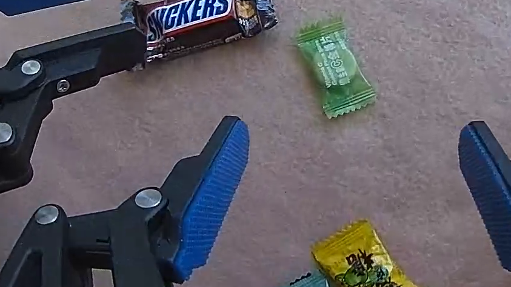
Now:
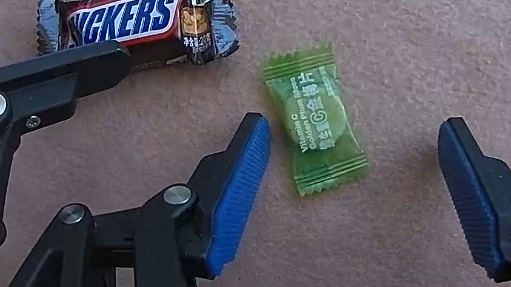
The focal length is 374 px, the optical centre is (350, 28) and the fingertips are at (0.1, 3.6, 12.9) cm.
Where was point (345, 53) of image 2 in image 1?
[351, 23]
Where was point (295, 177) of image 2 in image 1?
[323, 106]
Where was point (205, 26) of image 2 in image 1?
[252, 12]
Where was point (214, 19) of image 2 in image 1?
[258, 7]
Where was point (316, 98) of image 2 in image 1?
[334, 51]
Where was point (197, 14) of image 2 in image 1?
[246, 4]
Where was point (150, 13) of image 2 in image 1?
[213, 4]
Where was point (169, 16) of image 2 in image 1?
[227, 5]
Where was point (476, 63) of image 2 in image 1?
[447, 22]
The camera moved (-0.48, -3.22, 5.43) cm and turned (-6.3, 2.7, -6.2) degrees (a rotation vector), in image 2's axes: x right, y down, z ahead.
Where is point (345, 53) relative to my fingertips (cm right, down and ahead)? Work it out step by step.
Same point in image 1: (351, 23)
Lens distortion: small
With the camera's turn undone = (351, 23) rotated by (6.3, -2.7, 6.2) degrees = (336, -19)
Shift in y = -19 - 53 = -72 px
Pixels from centre = -19 - 28 = -47 px
Depth = (focal length * move down - pixels from centre * move ahead) / shift = (374 * (-3.22) - (-47) * 5.43) / (-72) = (-1204.28 - (-255.21)) / (-72) = -949.07 / (-72) = 13.2 cm
Right of the camera = (x - centre x) * depth / focal length = (345 - 350) * 13.2 / 374 = -0.2 cm
Down from the camera = (y - centre y) * depth / focal length = (53 - 28) * 13.2 / 374 = 0.9 cm
From the fingertips = (right, down, depth) - fingertips = (-0.2, 0.9, 13.2) - (0.1, 3.6, 12.9) = (-0.3, -2.7, 0.3) cm
Would closing now pinch that exact spot? no
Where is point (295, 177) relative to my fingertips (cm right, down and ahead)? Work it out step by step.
Same point in image 1: (323, 106)
Lens distortion: large, but it has little effect on this depth
With the camera's turn undone = (323, 106) rotated by (6.3, -2.7, 6.2) degrees = (300, 60)
Shift in y = 60 - 177 = -117 px
Pixels from centre = 60 - 28 = 32 px
Depth = (focal length * move down - pixels from centre * move ahead) / shift = (374 * (-3.22) - 32 * 5.43) / (-117) = (-1204.28 - 173.76) / (-117) = -1378.04 / (-117) = 11.8 cm
Right of the camera ≈ -1.8 cm
Down from the camera ≈ 5.0 cm
From the fingertips = (right, down, depth) - fingertips = (-1.8, 5.0, 11.8) - (0.1, 3.6, 12.9) = (-1.9, 1.4, -1.1) cm
Would closing now pinch that exact spot? yes
